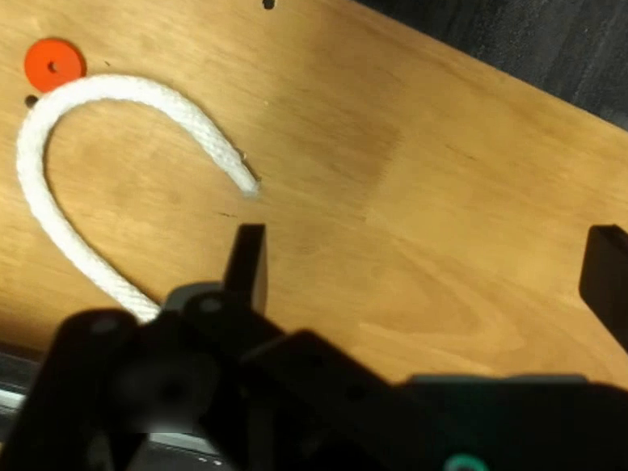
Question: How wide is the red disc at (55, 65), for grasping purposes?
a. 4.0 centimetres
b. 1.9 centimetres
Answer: a

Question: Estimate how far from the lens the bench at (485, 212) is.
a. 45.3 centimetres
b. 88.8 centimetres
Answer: a

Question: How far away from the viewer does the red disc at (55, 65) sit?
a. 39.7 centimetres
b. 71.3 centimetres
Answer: a

